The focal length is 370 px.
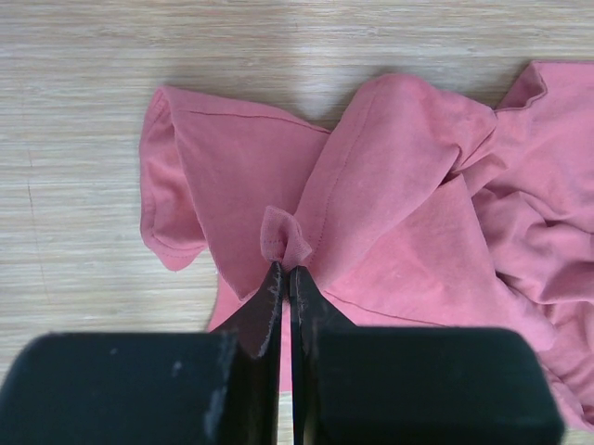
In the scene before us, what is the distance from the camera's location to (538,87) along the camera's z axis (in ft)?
0.796

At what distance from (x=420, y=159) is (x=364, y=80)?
0.068 meters

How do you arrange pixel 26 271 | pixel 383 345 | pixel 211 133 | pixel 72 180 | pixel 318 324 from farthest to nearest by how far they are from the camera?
pixel 26 271, pixel 72 180, pixel 211 133, pixel 318 324, pixel 383 345

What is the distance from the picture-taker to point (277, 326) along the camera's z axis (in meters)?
0.081

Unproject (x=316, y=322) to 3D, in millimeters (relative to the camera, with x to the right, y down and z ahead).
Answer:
(4, 23, 85)

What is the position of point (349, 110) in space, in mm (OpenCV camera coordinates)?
(32, -72, 229)

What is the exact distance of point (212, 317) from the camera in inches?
12.25

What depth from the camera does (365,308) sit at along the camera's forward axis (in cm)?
29.1

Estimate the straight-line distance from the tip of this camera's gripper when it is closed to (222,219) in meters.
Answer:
0.102

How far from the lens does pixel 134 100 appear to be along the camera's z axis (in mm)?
236

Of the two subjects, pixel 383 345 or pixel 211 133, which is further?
pixel 211 133

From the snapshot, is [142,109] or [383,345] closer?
[383,345]

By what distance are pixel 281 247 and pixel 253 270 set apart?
0.078 meters

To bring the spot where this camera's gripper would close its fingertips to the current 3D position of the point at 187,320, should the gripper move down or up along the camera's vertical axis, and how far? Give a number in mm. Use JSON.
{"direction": "down", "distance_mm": 64}

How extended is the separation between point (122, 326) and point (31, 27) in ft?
0.742

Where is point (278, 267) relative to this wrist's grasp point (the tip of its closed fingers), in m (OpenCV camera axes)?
(-0.004, -0.002, -0.015)

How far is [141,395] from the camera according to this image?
30mm

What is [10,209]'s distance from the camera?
260 millimetres

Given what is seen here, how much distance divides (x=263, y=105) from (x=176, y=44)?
0.064 meters

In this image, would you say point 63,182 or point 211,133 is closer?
point 211,133

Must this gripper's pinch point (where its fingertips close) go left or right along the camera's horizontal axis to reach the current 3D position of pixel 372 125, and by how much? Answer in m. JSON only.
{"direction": "right", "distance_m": 0.048}

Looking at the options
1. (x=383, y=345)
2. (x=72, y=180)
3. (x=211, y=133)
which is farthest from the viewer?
(x=72, y=180)

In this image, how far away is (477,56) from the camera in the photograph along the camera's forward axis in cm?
23.9

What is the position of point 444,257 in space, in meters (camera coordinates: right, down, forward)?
(0.104, 0.023, 0.259)

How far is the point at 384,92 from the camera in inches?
8.57

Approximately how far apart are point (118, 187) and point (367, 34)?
7.82 inches

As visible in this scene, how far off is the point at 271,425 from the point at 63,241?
0.876 feet
